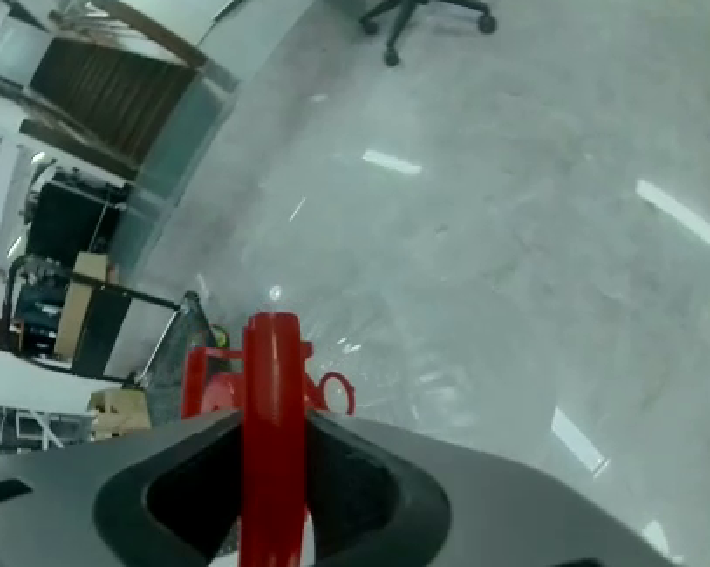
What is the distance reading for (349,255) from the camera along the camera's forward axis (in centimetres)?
80.0

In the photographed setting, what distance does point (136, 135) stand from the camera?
1.897 metres

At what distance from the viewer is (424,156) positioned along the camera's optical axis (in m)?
0.747

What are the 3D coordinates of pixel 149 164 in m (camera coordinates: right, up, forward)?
(-1.722, 1.070, 1.699)

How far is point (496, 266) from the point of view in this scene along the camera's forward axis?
592 millimetres

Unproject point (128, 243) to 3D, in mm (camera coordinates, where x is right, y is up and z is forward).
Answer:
(-1524, 286, 1350)

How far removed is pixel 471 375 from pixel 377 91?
994mm

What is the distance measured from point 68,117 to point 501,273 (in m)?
4.972

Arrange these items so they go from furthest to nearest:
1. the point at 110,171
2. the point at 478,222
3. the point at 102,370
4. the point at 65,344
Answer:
the point at 110,171 > the point at 65,344 > the point at 102,370 > the point at 478,222

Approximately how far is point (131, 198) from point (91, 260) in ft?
3.099

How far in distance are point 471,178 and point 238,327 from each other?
0.949m

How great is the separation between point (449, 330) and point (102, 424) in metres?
1.690

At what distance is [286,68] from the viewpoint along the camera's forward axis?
95.6 centimetres

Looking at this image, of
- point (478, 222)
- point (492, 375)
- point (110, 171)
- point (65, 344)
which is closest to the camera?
point (492, 375)

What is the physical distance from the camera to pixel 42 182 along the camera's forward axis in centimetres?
130.5

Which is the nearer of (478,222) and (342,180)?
(478,222)

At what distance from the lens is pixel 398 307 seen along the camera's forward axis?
27.04 inches

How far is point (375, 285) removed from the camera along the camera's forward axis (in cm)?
73.3

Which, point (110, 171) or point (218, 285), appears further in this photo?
point (110, 171)

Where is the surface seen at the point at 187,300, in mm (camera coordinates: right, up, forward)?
(-658, -73, 901)

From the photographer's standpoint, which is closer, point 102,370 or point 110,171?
point 102,370

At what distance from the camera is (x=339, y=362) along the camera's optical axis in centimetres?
72.8

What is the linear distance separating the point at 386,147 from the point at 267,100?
623 millimetres
